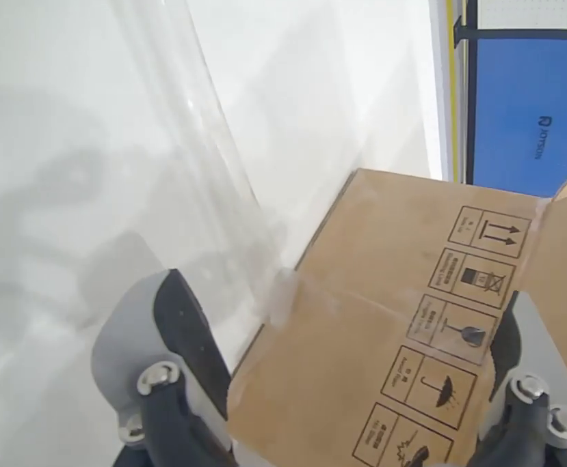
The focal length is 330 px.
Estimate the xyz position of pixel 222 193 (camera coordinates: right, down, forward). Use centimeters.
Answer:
(-3.4, -2.2, 20.2)

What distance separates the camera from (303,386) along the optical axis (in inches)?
8.18

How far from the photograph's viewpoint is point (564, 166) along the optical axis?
2.133m

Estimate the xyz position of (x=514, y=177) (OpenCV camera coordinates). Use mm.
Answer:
(1902, -493, 2480)

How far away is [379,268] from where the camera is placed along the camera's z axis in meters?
0.234

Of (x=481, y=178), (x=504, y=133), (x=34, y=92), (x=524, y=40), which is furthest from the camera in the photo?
(x=481, y=178)

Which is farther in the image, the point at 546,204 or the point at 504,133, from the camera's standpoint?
the point at 504,133

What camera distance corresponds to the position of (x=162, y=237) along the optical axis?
0.179 metres

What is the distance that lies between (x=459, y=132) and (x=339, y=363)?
9.097 feet

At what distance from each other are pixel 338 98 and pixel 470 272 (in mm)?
166

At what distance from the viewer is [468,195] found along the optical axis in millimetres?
235

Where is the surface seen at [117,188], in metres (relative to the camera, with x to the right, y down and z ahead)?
(-0.071, -0.019, 0.159)

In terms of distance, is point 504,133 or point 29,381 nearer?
point 29,381

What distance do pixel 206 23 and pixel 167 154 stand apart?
0.064 m

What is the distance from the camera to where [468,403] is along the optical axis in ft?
0.515

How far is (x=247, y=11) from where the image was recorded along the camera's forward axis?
19.0cm

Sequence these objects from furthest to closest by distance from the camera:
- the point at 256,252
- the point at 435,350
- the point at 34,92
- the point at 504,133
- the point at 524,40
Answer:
the point at 504,133 → the point at 524,40 → the point at 256,252 → the point at 435,350 → the point at 34,92

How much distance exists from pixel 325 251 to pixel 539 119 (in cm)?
257.1

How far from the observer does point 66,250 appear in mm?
149

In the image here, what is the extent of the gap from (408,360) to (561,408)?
0.126 m

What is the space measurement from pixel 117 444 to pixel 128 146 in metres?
0.155

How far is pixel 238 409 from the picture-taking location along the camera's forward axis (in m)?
0.221

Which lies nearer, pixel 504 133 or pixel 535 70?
pixel 535 70
